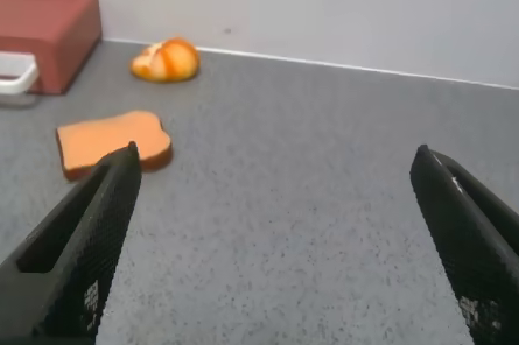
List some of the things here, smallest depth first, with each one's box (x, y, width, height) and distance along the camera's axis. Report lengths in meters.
1. bread slice: [57, 111, 114, 70], 0.409 m
2. orange bread roll: [131, 37, 68, 45], 0.560 m

